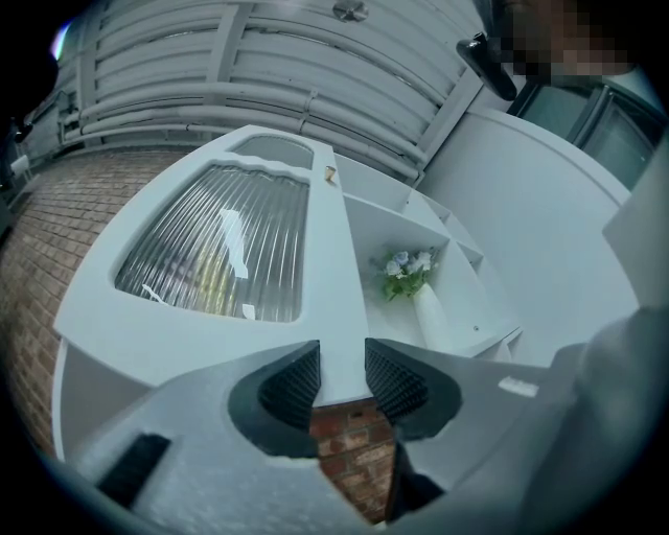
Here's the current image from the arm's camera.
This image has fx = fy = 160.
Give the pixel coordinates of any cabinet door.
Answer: [214, 257]
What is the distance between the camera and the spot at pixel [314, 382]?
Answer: about 8.7 cm
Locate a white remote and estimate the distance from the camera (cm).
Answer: can't see any white remote
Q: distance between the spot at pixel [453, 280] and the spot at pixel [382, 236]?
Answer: about 25.8 cm
